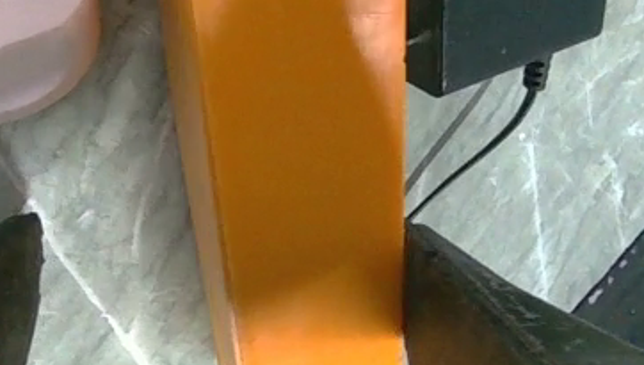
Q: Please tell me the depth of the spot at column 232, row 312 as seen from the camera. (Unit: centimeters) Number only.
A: 13.3
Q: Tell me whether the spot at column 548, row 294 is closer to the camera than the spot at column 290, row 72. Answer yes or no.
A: no
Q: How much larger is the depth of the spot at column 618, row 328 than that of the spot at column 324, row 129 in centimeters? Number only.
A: 19.4
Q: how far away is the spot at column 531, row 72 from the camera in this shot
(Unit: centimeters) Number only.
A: 20.4
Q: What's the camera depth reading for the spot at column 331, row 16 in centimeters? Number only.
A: 11.3
